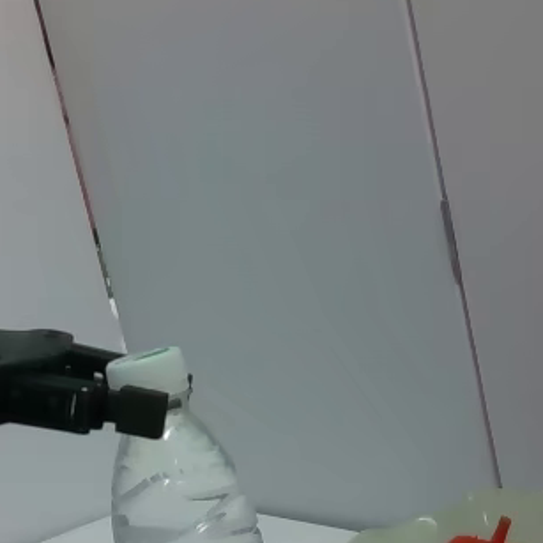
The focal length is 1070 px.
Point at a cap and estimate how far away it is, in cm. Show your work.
Position in the image: (158, 370)
Opposite edges: (107, 370), (186, 370)
Apparent size = 186 - 107 = 79 px
Physical size ≈ 3.2 cm
Depth = focal length · physical size / apparent size = 1070 · 3.2 / 79 = 43.3 cm
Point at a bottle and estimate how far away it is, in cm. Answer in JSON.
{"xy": [184, 522], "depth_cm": 42.3}
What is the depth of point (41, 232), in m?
0.919
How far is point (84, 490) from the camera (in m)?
0.942
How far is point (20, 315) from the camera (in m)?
0.910
